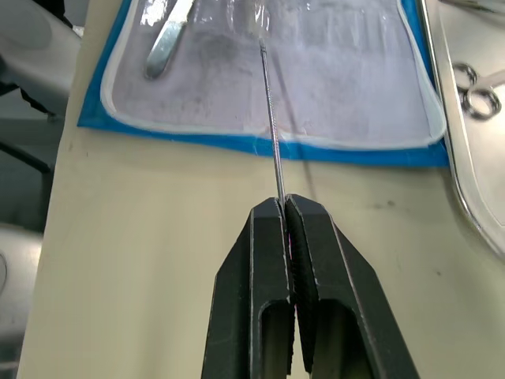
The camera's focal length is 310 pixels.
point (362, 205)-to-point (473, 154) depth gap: 25 millimetres
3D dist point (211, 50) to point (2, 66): 245 millimetres
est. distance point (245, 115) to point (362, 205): 75 millimetres
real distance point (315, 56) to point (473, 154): 110 millimetres
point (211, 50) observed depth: 166 millimetres
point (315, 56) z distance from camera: 179 millimetres
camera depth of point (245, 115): 158 millimetres
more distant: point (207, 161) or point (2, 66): Point (2, 66)
